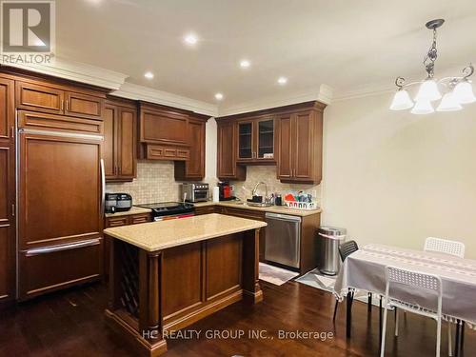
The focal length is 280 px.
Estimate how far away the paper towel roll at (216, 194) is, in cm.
530.5
